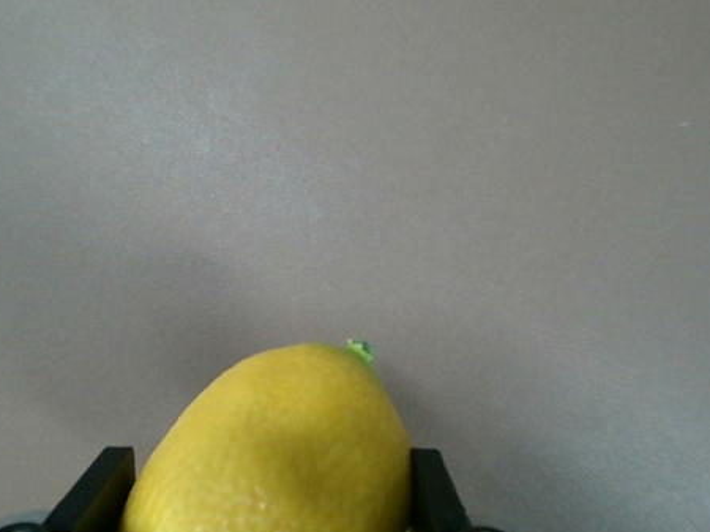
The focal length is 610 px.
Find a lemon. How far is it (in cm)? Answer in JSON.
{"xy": [267, 513], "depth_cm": 11.5}
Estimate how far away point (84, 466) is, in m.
0.238
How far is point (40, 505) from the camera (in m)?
0.237
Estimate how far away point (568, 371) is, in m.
0.236
